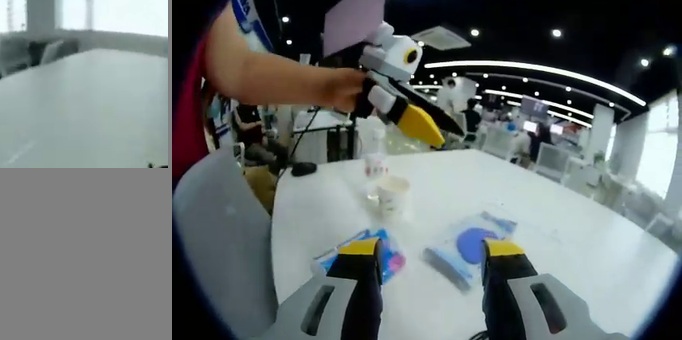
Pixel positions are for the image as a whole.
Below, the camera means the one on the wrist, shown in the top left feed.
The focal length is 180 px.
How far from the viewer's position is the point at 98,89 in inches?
34.05

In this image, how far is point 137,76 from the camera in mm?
1083

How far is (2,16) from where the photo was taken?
340.0 centimetres

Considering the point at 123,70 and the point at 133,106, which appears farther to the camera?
the point at 123,70

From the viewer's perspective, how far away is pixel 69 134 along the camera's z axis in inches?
20.45

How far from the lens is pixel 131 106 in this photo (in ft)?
2.264

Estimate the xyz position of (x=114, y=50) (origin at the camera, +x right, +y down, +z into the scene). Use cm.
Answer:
(32.3, -35.9, 195.2)

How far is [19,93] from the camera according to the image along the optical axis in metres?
0.822

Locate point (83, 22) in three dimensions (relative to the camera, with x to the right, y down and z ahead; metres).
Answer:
(-0.018, -0.919, 2.642)

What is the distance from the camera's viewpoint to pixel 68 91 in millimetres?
837

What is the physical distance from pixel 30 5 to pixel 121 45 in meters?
1.762

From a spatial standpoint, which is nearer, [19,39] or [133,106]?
[133,106]

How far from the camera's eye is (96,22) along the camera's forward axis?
2554 mm

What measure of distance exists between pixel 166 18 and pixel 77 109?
197.9 cm

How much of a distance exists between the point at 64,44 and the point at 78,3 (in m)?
0.674

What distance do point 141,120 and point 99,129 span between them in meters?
0.153

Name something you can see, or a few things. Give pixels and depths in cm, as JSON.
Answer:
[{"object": "white tabletop", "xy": [92, 102], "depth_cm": 72.6}]

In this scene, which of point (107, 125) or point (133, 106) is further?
point (133, 106)
